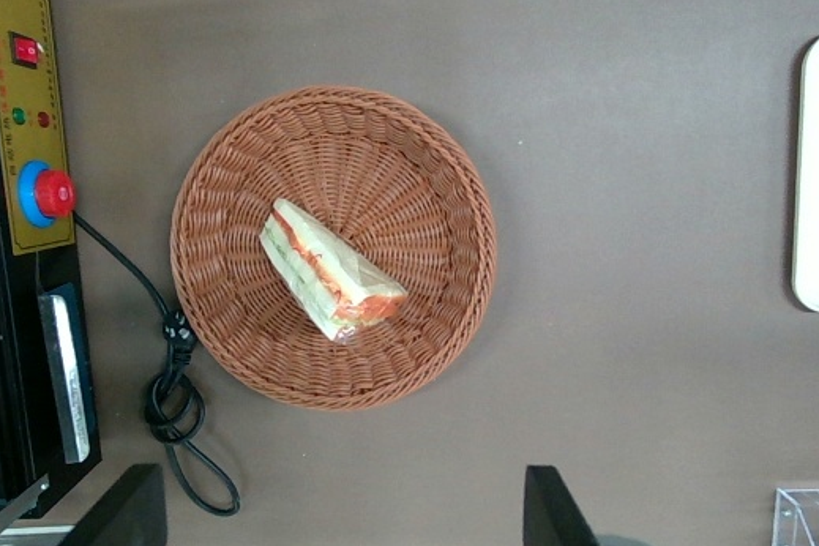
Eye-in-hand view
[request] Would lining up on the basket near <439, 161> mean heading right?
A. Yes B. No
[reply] A
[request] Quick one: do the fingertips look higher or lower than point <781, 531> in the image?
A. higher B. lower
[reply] A
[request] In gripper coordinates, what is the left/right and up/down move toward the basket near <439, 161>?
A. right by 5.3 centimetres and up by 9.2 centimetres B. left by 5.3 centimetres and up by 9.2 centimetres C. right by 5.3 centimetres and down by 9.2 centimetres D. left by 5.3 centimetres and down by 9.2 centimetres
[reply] A
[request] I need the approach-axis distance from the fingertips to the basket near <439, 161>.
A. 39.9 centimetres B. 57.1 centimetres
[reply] A
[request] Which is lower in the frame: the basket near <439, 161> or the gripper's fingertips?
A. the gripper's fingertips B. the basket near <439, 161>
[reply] A
